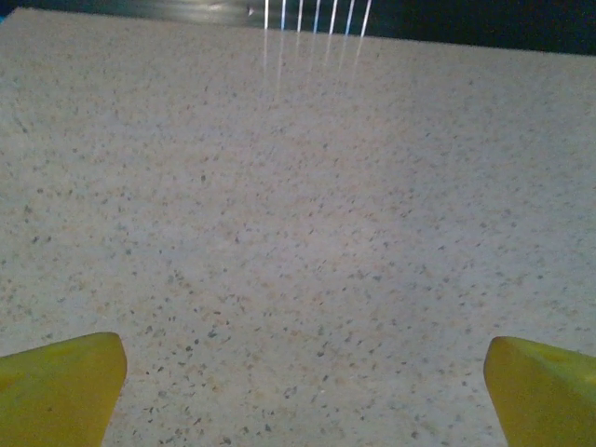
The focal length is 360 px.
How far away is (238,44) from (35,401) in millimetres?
379

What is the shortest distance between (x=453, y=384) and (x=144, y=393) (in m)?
0.142

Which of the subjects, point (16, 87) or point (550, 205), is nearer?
point (550, 205)

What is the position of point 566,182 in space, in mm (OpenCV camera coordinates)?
(209, -31, 279)

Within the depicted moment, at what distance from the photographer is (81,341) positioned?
0.084 metres

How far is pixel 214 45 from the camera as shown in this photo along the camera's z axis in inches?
14.50

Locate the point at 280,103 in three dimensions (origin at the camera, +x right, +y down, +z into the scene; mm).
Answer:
(-15, -102, 310)

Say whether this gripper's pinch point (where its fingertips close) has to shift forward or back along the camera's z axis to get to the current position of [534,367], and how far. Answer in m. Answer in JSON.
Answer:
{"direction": "back", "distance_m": 0.019}

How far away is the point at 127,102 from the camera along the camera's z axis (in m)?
0.291

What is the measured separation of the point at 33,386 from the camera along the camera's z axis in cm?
6.5

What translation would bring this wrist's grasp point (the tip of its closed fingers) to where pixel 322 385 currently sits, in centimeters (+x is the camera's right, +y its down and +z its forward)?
(1.0, 4.0, 7.3)

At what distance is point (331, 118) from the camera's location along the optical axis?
0.993 ft

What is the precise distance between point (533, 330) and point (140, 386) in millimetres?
201

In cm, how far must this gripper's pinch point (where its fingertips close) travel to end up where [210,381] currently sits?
8.8

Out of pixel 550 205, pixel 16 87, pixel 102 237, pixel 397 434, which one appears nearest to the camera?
pixel 397 434

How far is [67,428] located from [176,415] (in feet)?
0.290

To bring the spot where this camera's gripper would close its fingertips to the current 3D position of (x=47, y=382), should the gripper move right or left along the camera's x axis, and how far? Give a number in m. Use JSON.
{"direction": "left", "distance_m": 0.048}

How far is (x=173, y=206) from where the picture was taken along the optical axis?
0.742 ft

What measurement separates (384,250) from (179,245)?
0.121 meters

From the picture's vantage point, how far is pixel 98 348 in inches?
3.28

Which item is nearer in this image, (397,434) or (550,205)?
(397,434)

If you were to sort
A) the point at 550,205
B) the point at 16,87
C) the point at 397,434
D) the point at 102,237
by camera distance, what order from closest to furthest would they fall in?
the point at 397,434, the point at 102,237, the point at 550,205, the point at 16,87

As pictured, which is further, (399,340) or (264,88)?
(264,88)

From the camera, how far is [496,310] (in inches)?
7.87

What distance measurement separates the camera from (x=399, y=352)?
18.0 centimetres

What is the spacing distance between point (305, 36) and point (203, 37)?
111 millimetres

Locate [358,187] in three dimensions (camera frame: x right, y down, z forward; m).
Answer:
(0.042, -0.025, 0.252)
